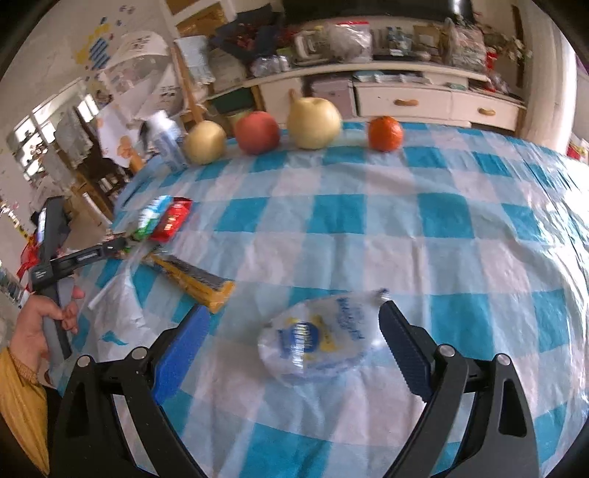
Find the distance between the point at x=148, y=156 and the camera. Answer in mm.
1287
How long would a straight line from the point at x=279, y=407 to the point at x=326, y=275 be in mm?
111
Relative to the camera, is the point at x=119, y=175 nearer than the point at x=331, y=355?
No
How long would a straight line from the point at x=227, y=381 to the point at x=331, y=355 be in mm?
84
